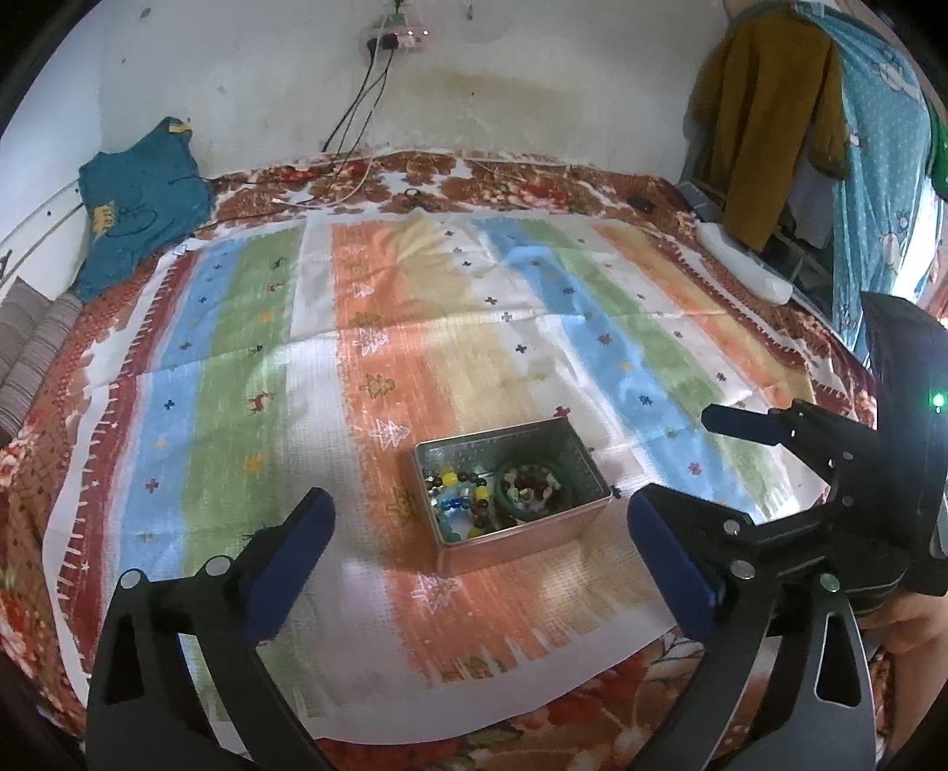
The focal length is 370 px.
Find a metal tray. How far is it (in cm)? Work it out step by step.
Location: (554, 440)
Opposite edges: (499, 429), (529, 553)
Apparent span = √((529 − 499)² + (553 − 429)²) = 128 px
Physical span ≈ 10.9 cm
Depth = focal length × physical span ÷ apparent span = 370 × 10.9 ÷ 128 = 31.5 cm
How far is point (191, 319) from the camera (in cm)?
42.5
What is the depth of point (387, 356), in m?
0.44
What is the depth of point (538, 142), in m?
1.00
